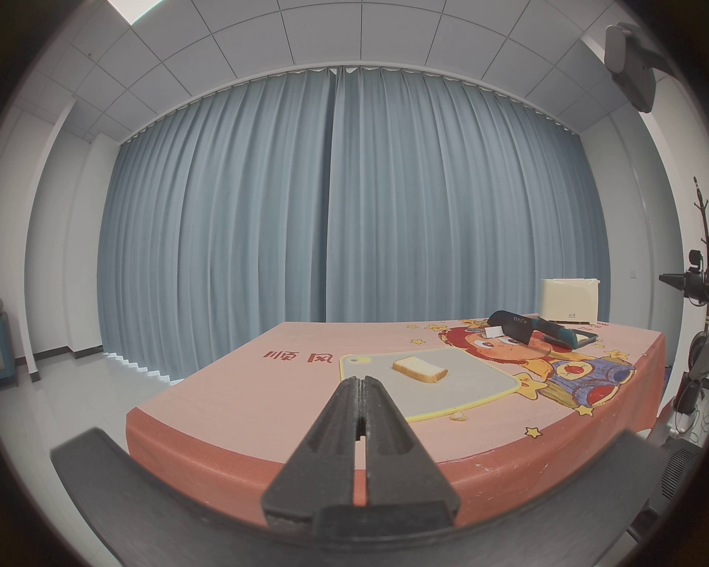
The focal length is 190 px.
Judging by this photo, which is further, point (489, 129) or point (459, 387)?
point (489, 129)

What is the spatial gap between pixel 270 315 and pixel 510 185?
2054 millimetres

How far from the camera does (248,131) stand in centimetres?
115.8

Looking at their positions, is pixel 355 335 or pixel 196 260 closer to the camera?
pixel 355 335

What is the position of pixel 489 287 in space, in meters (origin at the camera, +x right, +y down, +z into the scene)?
(0.959, 0.028, 1.203)

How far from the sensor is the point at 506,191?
1.173m

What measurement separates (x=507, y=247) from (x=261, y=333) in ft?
6.097

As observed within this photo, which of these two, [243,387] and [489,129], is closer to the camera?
[243,387]

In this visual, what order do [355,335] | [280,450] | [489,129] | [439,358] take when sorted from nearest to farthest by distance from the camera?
1. [280,450]
2. [439,358]
3. [355,335]
4. [489,129]

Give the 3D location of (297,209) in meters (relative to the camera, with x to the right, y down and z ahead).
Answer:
(-0.371, -0.477, 1.175)

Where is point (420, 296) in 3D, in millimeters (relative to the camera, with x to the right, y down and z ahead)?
(418, 81, 1185)

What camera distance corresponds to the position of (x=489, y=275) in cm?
120.2

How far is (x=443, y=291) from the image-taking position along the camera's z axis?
46.72 inches

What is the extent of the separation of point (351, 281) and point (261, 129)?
1.411 meters

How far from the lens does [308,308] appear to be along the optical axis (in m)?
1.155

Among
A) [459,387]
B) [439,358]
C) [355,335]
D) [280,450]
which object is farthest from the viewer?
[355,335]

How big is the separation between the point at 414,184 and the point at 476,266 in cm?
70.0

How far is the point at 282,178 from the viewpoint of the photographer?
1.178 metres

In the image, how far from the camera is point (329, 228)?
3.759 feet

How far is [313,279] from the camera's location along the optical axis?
1.166 metres

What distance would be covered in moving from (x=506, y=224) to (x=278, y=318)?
177.0 cm

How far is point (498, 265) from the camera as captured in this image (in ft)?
3.913

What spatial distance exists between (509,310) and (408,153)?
1371 millimetres
